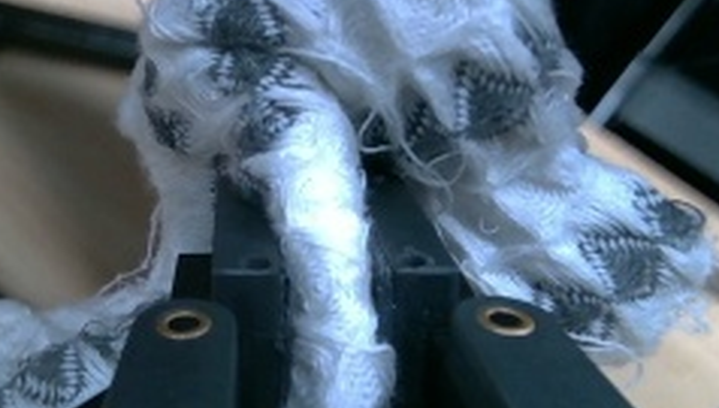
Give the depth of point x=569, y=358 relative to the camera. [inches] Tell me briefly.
The distance between the lens and point x=569, y=358 is 2.7 in.
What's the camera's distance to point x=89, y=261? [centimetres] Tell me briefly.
The camera sees point x=89, y=261 at a depth of 22.4 cm.
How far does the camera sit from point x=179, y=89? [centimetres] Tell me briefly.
Relative to the camera, point x=179, y=89 sits at a depth of 9.4 cm.
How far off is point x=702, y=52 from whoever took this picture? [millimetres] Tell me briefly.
From the viewpoint of this photo, point x=702, y=52 is 1568 mm away.
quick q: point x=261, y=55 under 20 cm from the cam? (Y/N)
Y.
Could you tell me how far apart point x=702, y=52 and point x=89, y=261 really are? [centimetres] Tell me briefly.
The actual distance between point x=702, y=52 and point x=89, y=261 is close to 162.6 cm.
